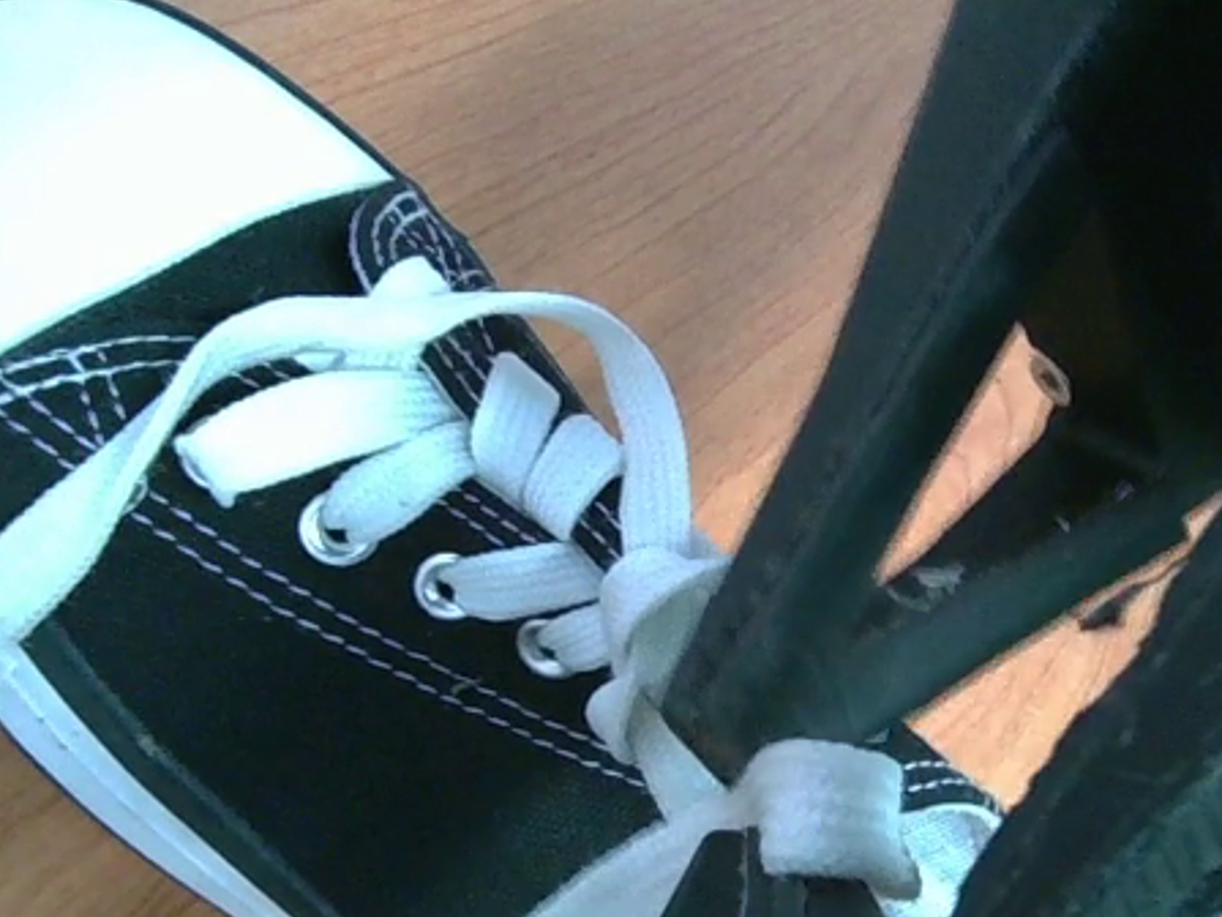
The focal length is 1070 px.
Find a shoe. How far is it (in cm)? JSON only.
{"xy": [260, 549], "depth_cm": 13.6}
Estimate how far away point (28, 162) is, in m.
0.135
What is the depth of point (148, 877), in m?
0.144
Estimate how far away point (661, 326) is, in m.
0.225
